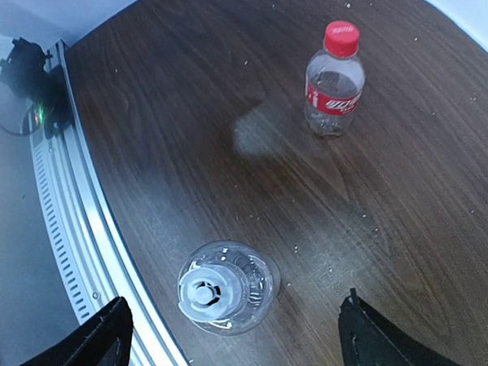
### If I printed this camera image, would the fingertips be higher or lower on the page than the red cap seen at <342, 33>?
Lower.

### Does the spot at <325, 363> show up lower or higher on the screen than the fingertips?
Lower.

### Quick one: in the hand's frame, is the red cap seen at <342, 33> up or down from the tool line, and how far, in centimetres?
11.0 up

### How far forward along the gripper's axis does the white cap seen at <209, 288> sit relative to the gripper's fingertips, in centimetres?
3.6

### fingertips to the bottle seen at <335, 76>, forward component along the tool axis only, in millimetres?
186

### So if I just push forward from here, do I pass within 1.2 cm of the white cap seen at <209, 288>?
Nope.

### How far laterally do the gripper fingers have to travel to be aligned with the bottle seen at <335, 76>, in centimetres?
9.4 to the right

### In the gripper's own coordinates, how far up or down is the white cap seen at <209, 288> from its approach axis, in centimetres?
2.4 down

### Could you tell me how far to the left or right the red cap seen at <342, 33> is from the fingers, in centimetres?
9.1 to the right

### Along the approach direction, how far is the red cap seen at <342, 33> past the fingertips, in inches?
6.6

